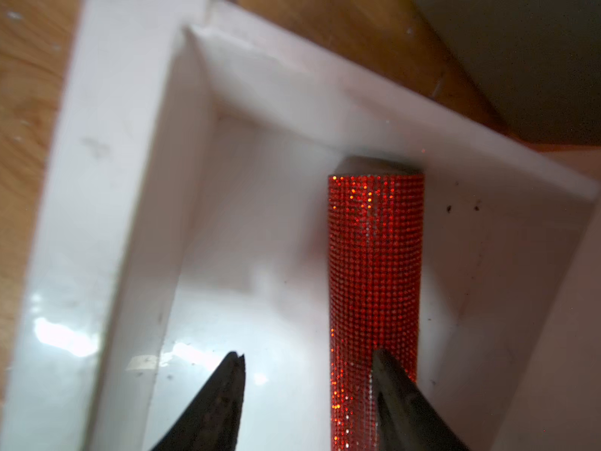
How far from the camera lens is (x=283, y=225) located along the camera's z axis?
129 mm

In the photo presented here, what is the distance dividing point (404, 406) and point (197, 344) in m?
0.103

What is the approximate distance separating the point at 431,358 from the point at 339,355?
92 mm

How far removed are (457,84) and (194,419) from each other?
177 mm

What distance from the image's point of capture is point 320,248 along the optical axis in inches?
5.28

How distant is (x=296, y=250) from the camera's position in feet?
0.434

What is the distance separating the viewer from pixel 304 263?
0.134m

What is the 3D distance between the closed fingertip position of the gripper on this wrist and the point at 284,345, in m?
0.049

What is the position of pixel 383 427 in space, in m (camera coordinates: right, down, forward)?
(0.029, 0.065, 0.088)

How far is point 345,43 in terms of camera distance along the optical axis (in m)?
0.119

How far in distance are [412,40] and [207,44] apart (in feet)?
0.370

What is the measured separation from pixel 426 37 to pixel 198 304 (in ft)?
0.561

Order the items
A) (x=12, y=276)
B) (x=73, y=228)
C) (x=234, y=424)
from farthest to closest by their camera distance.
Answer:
(x=12, y=276) → (x=234, y=424) → (x=73, y=228)

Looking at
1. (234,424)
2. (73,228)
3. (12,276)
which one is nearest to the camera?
(73,228)

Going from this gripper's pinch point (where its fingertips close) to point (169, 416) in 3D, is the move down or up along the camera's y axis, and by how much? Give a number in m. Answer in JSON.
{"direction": "down", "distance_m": 0.045}

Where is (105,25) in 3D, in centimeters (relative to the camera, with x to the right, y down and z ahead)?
(-3.9, -3.7, 5.1)

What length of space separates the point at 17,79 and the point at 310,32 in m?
0.119

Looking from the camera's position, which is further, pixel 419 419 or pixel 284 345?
pixel 284 345

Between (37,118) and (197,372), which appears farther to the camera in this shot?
(197,372)

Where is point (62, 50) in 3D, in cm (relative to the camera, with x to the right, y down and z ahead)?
(-9.3, -6.4, 10.0)

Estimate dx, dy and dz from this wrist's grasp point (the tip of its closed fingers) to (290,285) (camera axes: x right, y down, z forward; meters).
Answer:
(-0.009, -0.020, 0.039)

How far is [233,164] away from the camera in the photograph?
0.119 meters

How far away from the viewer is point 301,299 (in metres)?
0.138

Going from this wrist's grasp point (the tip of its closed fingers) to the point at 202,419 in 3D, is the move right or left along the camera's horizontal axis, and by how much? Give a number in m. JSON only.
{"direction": "left", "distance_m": 0.029}

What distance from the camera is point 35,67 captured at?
100mm

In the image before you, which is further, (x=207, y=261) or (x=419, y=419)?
(x=207, y=261)

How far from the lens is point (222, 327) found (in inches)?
5.24
